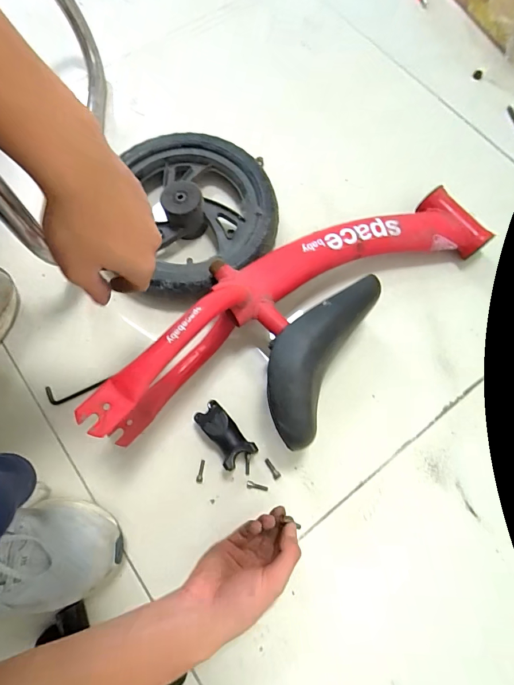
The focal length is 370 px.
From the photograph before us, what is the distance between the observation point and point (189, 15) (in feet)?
2.405

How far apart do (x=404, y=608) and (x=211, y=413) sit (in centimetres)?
31.4

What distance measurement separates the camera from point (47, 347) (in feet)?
1.667

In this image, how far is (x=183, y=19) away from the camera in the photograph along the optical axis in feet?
2.396

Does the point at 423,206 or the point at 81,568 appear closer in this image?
the point at 81,568

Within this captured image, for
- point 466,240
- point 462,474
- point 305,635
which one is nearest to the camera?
point 305,635

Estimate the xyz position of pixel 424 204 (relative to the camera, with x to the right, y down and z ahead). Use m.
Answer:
(0.242, -0.199, 0.528)

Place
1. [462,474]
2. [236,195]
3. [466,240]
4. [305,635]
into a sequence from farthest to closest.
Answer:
[236,195] > [466,240] > [462,474] > [305,635]

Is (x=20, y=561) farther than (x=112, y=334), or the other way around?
(x=112, y=334)

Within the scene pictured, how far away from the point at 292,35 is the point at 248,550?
0.890m

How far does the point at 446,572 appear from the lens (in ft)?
1.401

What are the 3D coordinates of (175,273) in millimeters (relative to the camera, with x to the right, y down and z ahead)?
(-109, -92, 490)

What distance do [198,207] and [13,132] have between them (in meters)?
0.335

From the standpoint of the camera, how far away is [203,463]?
456mm

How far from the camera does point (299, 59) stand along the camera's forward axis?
0.741m

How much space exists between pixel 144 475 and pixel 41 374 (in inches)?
7.79

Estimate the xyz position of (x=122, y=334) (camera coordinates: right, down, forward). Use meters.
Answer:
(-0.189, -0.011, 0.514)

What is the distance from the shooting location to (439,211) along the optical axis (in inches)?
20.29

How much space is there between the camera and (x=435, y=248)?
0.510 meters

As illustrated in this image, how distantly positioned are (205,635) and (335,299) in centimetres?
33.5

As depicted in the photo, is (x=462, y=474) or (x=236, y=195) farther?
(x=236, y=195)

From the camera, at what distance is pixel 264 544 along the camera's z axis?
39.2cm

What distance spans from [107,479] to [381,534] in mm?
342
